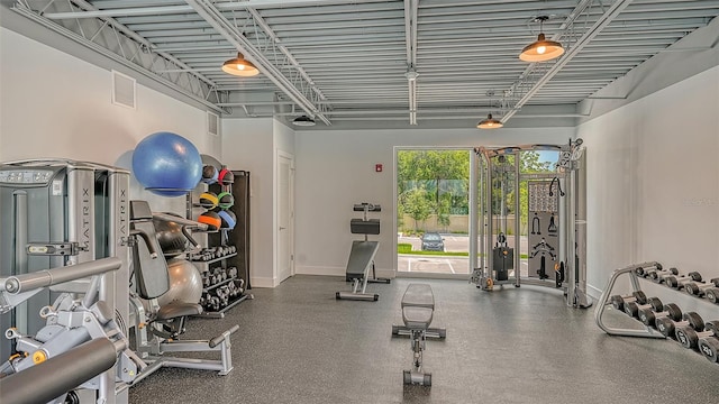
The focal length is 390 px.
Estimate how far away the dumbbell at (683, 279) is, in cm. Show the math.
Edges: (664, 282), (701, 279)
Real size ≈ 35.9 cm
Size in the image = √((701 - 664)² + (282 - 279)²) = 37 px
Distance from the camera = focal length × real size / size in the image = 390 × 35.9 / 37 = 378.4 cm
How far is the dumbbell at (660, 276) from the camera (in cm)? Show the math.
Edges: (647, 274), (677, 275)
Real size ≈ 31.4 cm
Size in the image = √((677 - 647)² + (275 - 274)²) = 30 px
Distance from the camera = focal length × real size / size in the image = 390 × 31.4 / 30 = 408.2 cm
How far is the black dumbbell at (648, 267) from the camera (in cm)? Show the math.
Edges: (634, 272), (662, 265)
Real size ≈ 31.4 cm
Size in the image = √((662 - 634)² + (272 - 265)²) = 29 px
Distance from the camera = focal length × real size / size in the image = 390 × 31.4 / 29 = 422.3 cm
